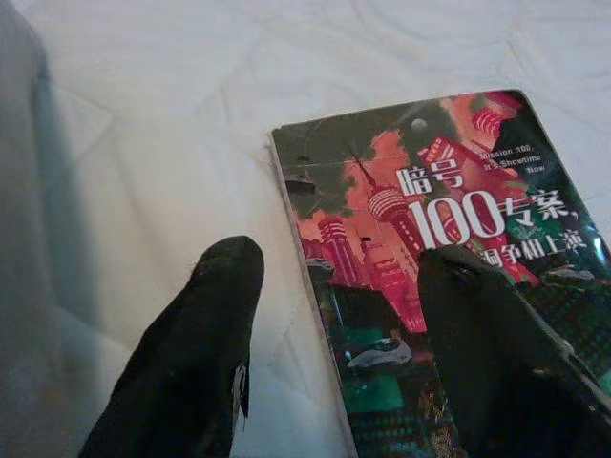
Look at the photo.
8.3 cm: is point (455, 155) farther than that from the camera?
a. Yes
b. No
a
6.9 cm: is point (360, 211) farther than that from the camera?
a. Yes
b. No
a
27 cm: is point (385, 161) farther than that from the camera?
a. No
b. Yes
a
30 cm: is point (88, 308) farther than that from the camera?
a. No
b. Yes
a
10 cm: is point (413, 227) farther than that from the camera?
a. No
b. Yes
b
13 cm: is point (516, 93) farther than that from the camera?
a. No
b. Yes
b
